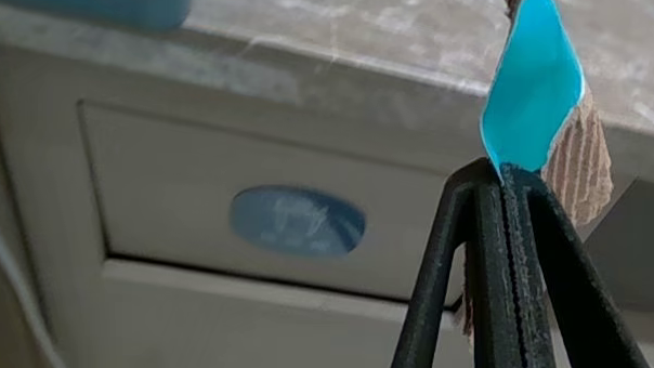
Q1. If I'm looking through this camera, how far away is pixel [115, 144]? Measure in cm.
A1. Estimated at 47.0cm.

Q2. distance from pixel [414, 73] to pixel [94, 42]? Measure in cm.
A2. My estimate is 15.0cm.

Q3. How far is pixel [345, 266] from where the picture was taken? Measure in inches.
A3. That's 22.9in.

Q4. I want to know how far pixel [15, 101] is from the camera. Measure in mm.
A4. I'd estimate 437mm.

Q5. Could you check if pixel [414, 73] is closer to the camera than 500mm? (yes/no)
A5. yes

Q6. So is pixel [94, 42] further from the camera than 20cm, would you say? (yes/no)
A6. yes

